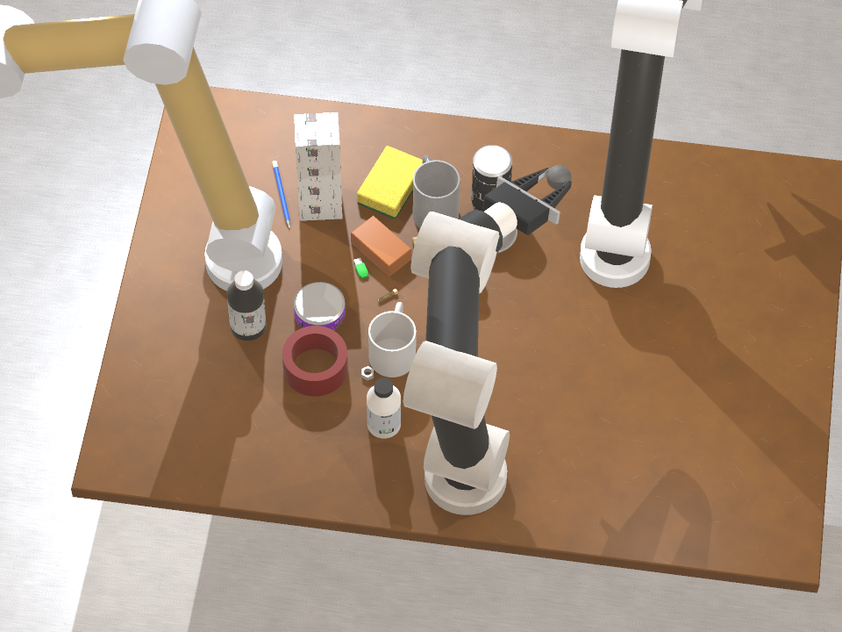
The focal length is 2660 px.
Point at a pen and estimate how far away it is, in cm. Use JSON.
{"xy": [281, 192], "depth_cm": 455.0}
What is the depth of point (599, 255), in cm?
444.5
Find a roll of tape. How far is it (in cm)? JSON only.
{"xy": [315, 341], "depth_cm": 437.0}
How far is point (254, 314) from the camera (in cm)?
433.8
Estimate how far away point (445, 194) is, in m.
4.542
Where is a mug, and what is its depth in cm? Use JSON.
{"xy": [392, 342], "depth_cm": 439.2}
